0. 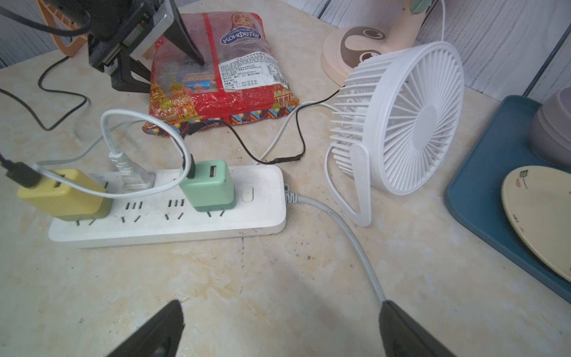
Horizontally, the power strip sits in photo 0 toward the left.
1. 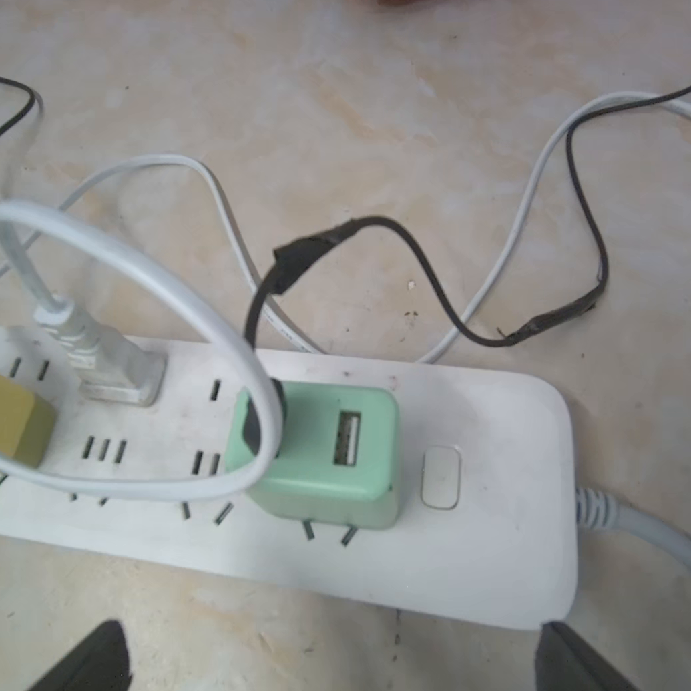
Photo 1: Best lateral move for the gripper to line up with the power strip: right.
